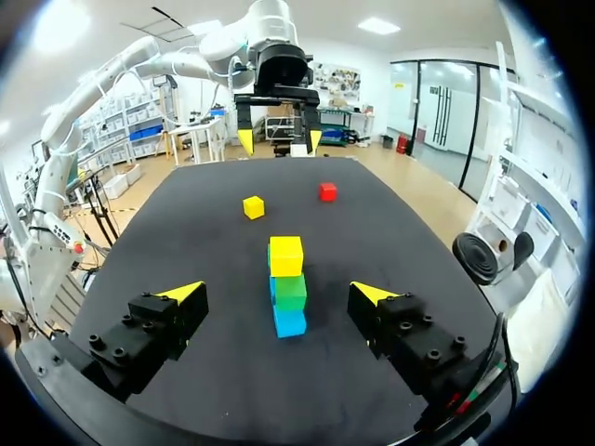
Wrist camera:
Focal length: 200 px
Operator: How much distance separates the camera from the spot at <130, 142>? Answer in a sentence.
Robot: Looking through the camera, the spot at <130, 142> is about 332.3 centimeters away.
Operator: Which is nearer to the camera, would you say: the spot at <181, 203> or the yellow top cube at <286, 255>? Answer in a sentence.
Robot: In the comparison between the spot at <181, 203> and the yellow top cube at <286, 255>, the closer to the camera is the yellow top cube at <286, 255>.
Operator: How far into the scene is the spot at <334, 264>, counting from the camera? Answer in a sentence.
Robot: From the lens, the spot at <334, 264> is about 28.0 centimeters away.
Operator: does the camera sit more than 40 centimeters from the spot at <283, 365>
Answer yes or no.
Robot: No
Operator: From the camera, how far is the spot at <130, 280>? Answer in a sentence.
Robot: Along the camera's viewing axis, the spot at <130, 280> is 23.1 centimeters out.
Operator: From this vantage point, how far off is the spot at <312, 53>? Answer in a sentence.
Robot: The spot at <312, 53> lies at roughly 316.3 centimeters from the camera.
